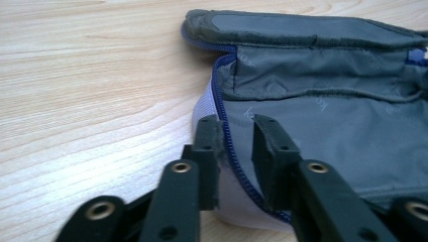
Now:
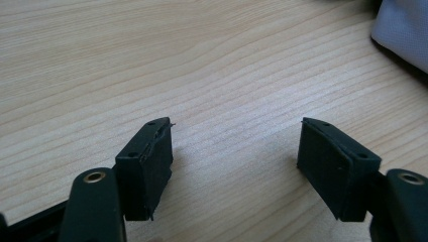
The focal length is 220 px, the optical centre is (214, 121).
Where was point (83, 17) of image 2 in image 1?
[47, 66]
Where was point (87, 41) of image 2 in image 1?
[49, 93]
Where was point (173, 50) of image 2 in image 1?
[133, 108]
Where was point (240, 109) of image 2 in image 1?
hidden
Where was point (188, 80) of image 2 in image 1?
[144, 139]
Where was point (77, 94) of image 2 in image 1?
[32, 149]
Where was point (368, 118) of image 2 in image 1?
hidden
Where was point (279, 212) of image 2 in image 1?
out of view
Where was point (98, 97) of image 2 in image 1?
[54, 153]
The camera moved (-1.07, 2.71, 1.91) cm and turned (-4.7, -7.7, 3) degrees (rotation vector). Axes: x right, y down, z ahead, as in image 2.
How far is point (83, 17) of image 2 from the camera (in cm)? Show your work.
In image 1: (47, 66)
Lens distortion: small
Corrected for the turn = (47, 66) rotated by (4.7, 7.7, -3) degrees = (84, 60)
Shift in y = 60 - 17 = 43 px
Pixels from centre = 60 - 121 = -61 px
Depth = (focal length × move down - pixels from centre × move ahead) / shift = (220 × 2.71 - (-61) × 1.91) / 43 = (596.2 - (-116.51)) / 43 = 712.71 / 43 = 16.6 cm
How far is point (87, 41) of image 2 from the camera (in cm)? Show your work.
In image 1: (49, 93)
Lens distortion: small
Corrected for the turn = (49, 93) rotated by (4.7, 7.7, -3) degrees = (88, 85)
Shift in y = 85 - 41 = 44 px
Pixels from centre = 85 - 121 = -36 px
Depth = (focal length × move down - pixels from centre × move ahead) / shift = (220 × 2.71 - (-36) × 1.91) / 44 = (596.2 - (-68.76)) / 44 = 664.96 / 44 = 15.1 cm
